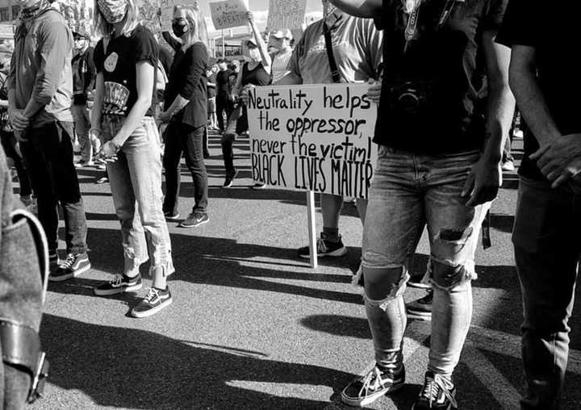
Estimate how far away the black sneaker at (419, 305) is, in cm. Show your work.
Edge pixels: (427, 290), (427, 320)
Physical size across the line of sight ≈ 17.6 cm
Size in the image = 320 − 290 = 30 px
Focal length ≈ 570 px
Distance from the camera = focal length × physical size / size in the image = 570 × 17.6 / 30 = 334.4 cm
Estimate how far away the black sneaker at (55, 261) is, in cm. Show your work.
Edge pixels: (53, 251), (53, 272)
Physical size across the line of sight ≈ 15.7 cm
Size in the image = 272 − 251 = 21 px
Distance from the camera = focal length × physical size / size in the image = 570 × 15.7 / 21 = 426.1 cm
